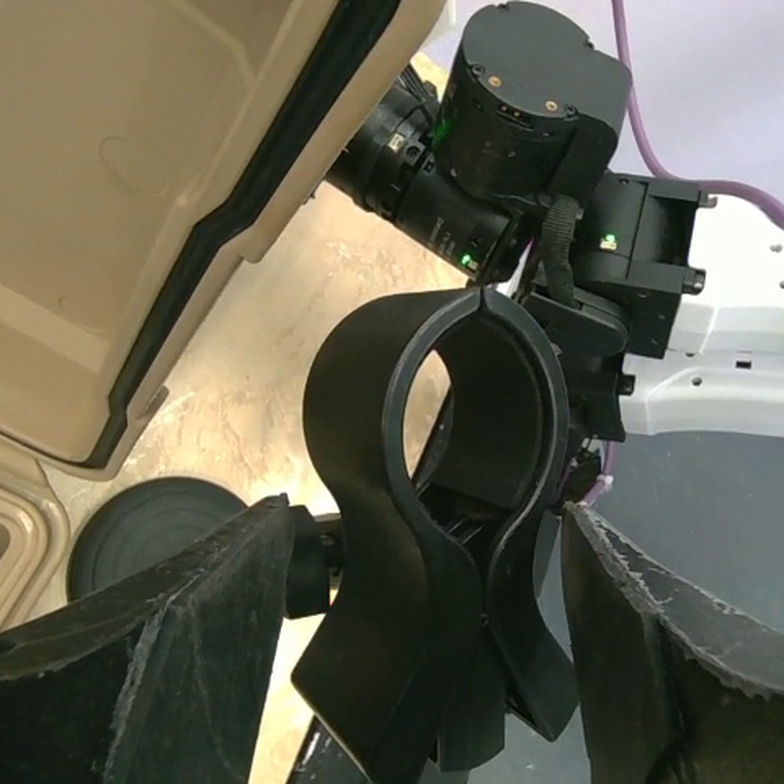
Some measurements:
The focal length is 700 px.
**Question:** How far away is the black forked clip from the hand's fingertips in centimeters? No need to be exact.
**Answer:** 3 cm.

